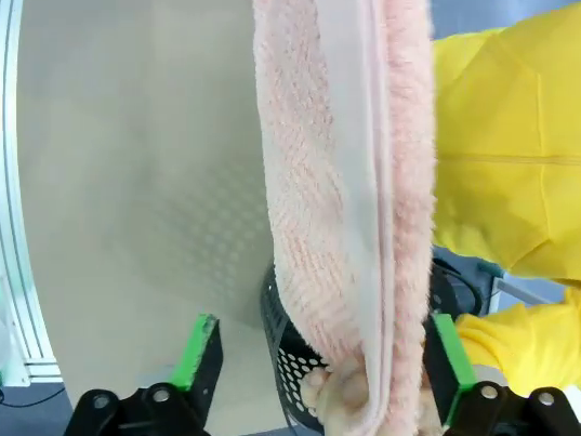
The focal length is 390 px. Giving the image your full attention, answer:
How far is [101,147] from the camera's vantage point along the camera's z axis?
496 mm

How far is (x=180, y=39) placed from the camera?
1.625ft

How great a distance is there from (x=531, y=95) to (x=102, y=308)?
2.143 ft

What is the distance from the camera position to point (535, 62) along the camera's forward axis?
37.3 cm

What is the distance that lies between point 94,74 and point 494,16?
185.4cm

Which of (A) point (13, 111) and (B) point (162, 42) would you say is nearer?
(B) point (162, 42)

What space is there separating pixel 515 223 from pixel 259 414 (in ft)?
1.741

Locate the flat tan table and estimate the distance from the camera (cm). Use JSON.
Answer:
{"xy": [136, 153], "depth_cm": 51.2}

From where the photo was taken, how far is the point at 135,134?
0.507m

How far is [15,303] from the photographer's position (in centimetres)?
61.7

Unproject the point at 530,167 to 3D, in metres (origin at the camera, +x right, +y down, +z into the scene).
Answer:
(0.287, -0.063, 0.407)

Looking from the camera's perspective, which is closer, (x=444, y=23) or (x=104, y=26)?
(x=104, y=26)

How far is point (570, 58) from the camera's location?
12.77 inches

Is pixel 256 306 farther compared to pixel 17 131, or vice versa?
pixel 256 306

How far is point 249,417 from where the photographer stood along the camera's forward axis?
2.100 feet

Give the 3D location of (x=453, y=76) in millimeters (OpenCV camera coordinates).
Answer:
(241, -213, 523)

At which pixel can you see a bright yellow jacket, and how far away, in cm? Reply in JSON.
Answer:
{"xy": [536, 174], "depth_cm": 40.1}

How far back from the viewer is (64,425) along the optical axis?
147.0 centimetres

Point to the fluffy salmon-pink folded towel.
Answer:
(341,174)

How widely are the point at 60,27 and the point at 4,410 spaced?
6.100 feet
